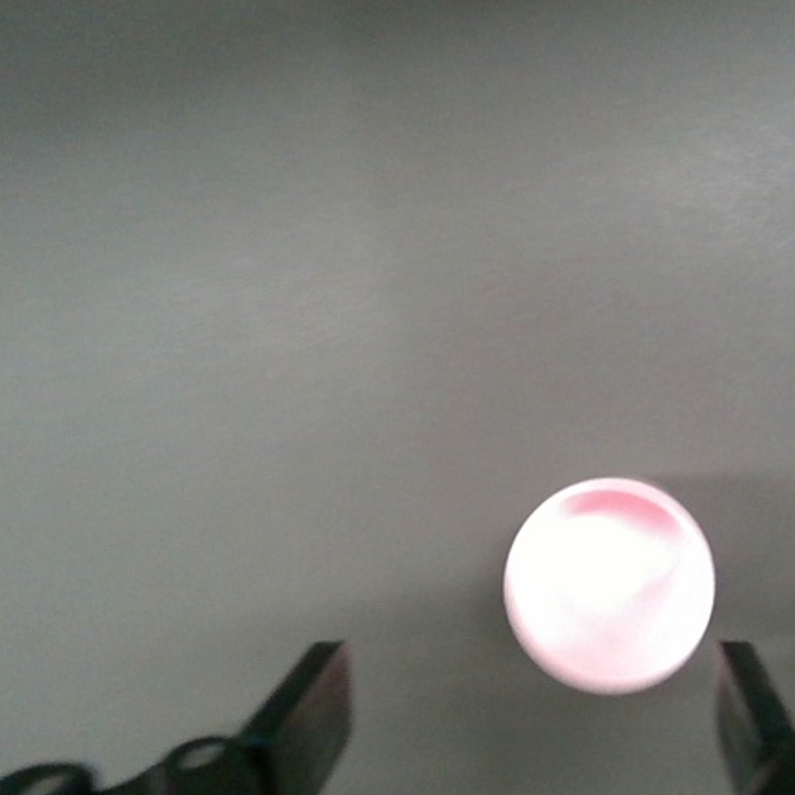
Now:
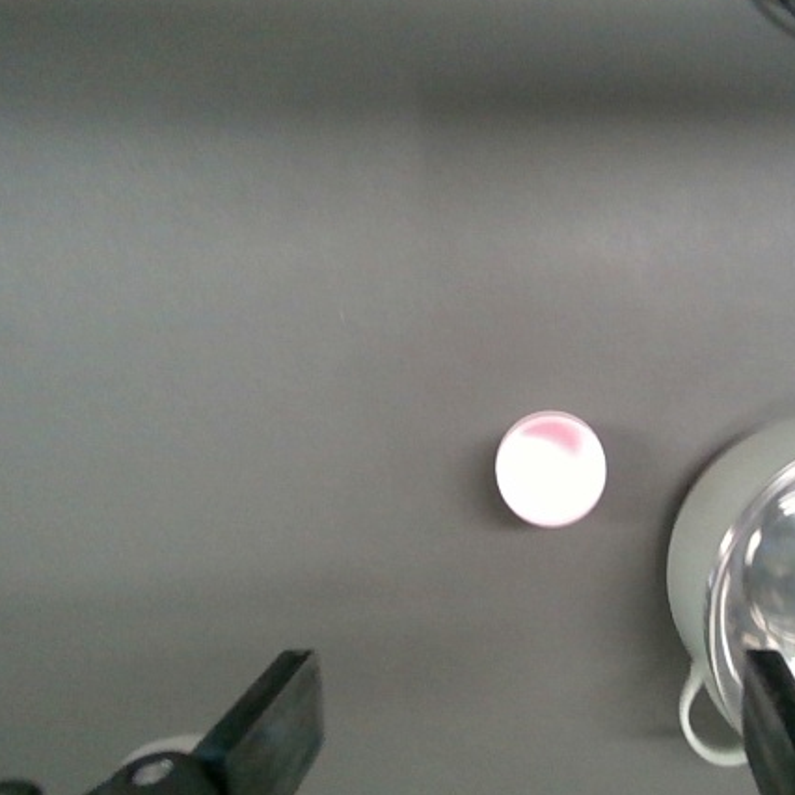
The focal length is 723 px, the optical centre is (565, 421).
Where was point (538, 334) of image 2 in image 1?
[580, 342]
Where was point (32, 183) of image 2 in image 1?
out of view
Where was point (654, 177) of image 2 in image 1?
[730, 42]
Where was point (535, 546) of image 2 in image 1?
[633, 692]
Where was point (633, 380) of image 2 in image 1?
[755, 391]
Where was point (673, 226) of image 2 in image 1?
[777, 115]
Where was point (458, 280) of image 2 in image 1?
[440, 280]
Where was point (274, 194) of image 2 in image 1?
[160, 209]
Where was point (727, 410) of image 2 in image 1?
out of view
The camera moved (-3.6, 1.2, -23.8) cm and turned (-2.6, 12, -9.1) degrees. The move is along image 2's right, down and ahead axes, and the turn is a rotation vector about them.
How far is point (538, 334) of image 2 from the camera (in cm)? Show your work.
In image 1: (580, 342)
Lens distortion: small
Without the rotation = (580, 342) rotated by (2.6, -12, 9.1) degrees = (443, 298)
Parallax in x = 443 - 538 = -95 px
Pixels from centre = 443 - 565 = -122 px
Depth = (focal length * move right - pixels from centre * move ahead) / parallax = (723 * (-3.6) - (-122) * (-23.8)) / (-95) = (-2602.8 - 2903.6) / (-95) = -5506.4 / (-95) = 58.0 cm
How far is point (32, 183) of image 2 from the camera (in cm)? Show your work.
In image 1: out of view, so can't triangulate
Depth: about 54.1 cm
